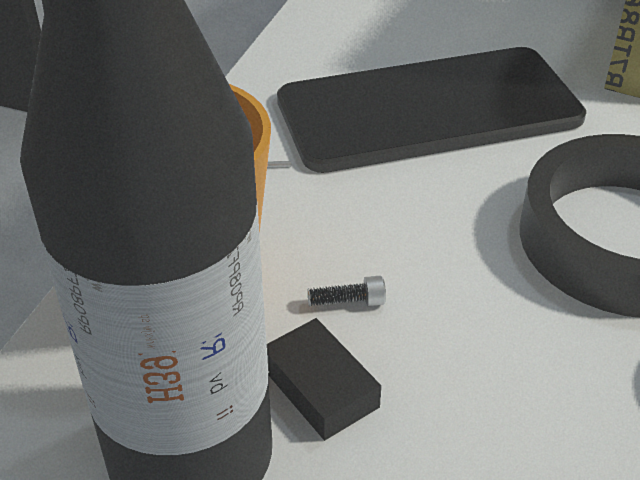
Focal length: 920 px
real distance the phone seen at (426,108) to point (213,438)	0.247m
true distance the block seen at (322,378) to the bolt seen at (351,293)	0.050m
the phone seen at (426,108) distance from lens	0.477m
the block seen at (322,378) distance from viewpoint	0.341m
closest to lens, point (516,426) or point (119,66)	Point (119,66)
depth order the bolt seen at (351,293) vs point (358,122) - farther	Point (358,122)
